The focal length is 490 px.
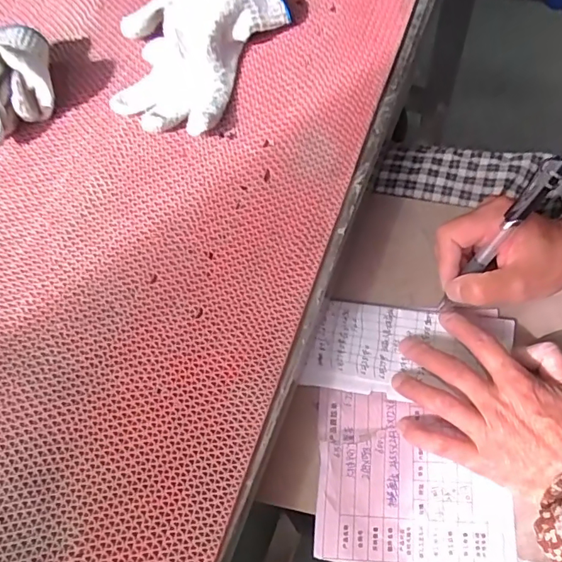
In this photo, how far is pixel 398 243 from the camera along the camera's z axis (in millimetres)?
440

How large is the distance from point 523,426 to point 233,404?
20.1 centimetres

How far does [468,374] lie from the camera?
33.9 centimetres

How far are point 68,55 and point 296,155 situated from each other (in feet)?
0.766

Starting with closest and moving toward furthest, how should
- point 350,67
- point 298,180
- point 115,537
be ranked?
point 115,537
point 298,180
point 350,67

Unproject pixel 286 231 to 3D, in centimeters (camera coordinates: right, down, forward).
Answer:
(0.5, -3.4, 39.1)

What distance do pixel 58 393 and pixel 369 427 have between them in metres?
0.227

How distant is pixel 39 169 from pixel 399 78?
0.311 meters

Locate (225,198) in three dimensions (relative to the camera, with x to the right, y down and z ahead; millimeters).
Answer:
(-42, -61, 414)

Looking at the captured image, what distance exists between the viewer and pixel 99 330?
14.58 inches

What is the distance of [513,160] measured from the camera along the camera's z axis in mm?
452

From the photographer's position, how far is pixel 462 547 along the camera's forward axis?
314 millimetres

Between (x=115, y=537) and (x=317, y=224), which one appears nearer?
(x=115, y=537)

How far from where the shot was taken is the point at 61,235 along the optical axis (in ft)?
1.360

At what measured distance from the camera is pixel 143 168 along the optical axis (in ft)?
1.439

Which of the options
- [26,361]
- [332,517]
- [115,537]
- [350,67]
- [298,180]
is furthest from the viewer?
[350,67]

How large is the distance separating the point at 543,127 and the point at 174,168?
1285 millimetres

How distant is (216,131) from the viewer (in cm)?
44.3

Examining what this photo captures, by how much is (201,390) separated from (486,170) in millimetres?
321

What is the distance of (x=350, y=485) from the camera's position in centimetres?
34.3

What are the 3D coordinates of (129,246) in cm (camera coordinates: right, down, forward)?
(-11.5, -2.2, 40.3)

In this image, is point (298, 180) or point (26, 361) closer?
point (26, 361)

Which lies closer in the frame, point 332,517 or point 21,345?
point 332,517
